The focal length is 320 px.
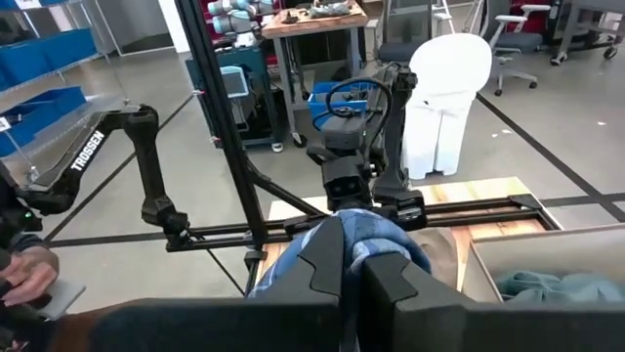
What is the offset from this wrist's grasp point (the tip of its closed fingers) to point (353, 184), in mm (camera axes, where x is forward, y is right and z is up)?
(311, 42, 10)

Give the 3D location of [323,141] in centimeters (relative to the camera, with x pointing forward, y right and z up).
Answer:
(45.9, 1.5, 5.3)

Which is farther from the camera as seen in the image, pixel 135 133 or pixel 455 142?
pixel 455 142

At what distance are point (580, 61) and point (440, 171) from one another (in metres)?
2.813

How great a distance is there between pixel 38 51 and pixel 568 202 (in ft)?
16.098

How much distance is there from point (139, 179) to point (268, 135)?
120.3 centimetres

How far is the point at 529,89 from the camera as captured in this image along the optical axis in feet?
10.289

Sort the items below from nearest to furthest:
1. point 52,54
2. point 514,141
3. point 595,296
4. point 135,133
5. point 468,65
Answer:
point 595,296, point 135,133, point 468,65, point 514,141, point 52,54

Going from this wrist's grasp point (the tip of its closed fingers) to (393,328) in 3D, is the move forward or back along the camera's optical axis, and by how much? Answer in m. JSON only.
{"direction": "back", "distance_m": 0.050}

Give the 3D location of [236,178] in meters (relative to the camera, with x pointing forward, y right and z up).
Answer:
(0.756, -0.184, -0.002)

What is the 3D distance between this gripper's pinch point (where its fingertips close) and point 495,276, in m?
0.528

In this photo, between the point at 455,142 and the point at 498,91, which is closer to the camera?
the point at 455,142

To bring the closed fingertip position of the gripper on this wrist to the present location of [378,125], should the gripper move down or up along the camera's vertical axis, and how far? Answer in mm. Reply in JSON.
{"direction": "up", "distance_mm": 106}

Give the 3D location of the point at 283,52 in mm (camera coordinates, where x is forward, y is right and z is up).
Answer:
(2407, -229, 956)

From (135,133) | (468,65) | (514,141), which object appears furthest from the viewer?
(514,141)

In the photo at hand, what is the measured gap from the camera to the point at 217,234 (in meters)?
0.940

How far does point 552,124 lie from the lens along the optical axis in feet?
8.320

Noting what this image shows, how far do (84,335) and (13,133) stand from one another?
3485 mm

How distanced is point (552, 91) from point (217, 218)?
328.0 cm

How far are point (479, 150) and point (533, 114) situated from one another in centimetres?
78.7

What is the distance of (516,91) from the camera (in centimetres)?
314.4

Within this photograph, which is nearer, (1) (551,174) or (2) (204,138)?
(1) (551,174)

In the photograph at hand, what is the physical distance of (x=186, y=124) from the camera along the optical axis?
359.1 cm

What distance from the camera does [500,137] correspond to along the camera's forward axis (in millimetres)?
2507

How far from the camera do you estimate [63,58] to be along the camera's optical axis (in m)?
3.577

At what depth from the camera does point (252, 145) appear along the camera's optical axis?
9.533ft

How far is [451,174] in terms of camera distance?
2.195 m
